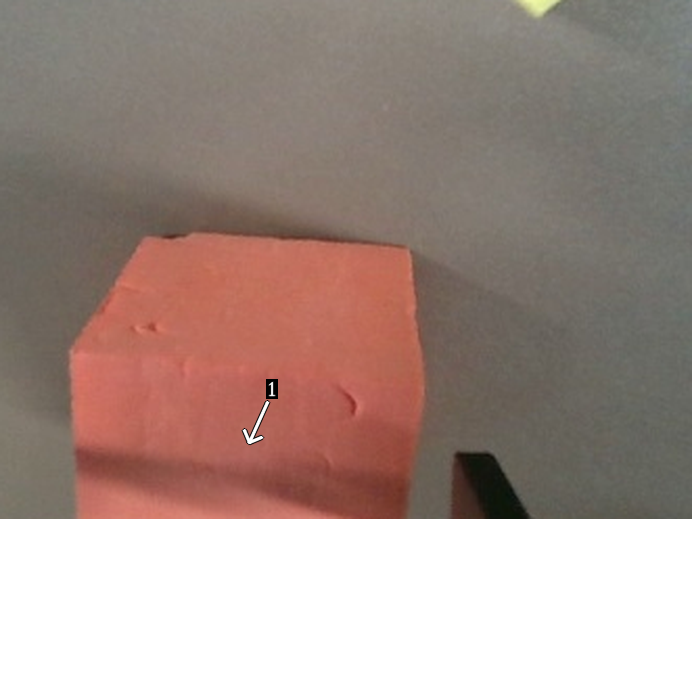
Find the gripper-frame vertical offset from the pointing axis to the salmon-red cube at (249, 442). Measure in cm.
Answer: Up 2.0 cm
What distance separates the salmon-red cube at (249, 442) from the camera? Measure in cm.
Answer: 14.1 cm
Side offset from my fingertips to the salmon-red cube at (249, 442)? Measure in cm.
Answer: Right 0.8 cm
